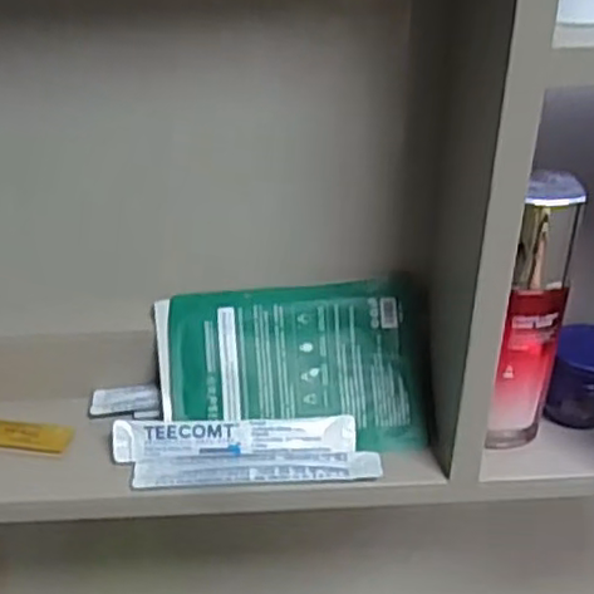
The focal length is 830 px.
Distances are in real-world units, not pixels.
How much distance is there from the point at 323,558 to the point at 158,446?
58.5 centimetres

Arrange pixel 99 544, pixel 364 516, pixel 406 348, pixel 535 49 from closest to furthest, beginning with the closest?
pixel 535 49 < pixel 406 348 < pixel 99 544 < pixel 364 516

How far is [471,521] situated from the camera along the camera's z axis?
40.62 inches

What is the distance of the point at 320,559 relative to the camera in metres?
1.000

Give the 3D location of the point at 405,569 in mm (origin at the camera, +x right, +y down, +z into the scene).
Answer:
(137, 346, 1029)

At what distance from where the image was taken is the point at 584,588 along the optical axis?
986mm

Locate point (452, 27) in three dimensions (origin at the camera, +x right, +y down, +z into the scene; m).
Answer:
(0.079, -0.137, 0.435)

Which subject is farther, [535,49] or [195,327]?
[195,327]

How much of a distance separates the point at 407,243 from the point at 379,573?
64.4 cm

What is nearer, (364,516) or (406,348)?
(406,348)

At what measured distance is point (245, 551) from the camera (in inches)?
38.71

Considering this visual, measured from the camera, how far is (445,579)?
1027mm

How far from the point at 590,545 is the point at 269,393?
66.7cm

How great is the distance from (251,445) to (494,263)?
178 mm

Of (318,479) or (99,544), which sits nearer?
(318,479)

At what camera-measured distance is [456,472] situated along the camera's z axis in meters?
0.464

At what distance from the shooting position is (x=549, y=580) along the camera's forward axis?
1002 mm

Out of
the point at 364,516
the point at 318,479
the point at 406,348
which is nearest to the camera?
the point at 318,479

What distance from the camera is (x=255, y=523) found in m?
0.992

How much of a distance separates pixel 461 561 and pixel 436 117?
723 millimetres

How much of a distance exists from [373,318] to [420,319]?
0.098ft

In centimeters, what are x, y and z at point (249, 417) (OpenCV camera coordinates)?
(-2.8, 7.2, 48.7)

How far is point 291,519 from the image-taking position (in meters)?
1.002
